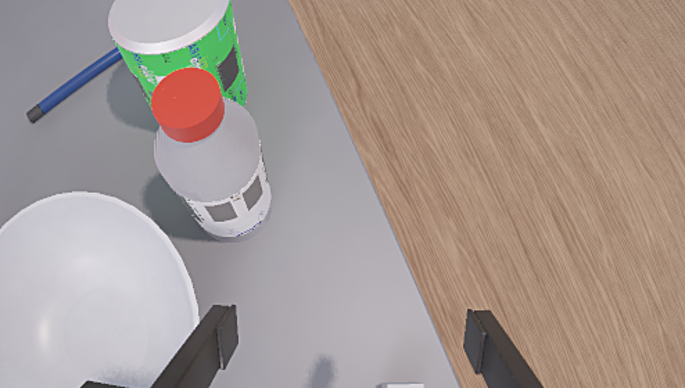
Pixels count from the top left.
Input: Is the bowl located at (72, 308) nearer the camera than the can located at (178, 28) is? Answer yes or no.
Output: no
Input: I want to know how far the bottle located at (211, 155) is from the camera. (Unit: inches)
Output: 7.7 in from the camera.
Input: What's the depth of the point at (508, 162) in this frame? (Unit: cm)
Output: 124.4 cm from the camera.
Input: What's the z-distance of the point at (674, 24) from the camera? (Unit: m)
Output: 1.573 m or so.
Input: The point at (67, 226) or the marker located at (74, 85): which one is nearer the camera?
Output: Going with the point at (67, 226).
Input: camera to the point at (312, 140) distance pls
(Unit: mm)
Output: Its depth is about 328 mm.
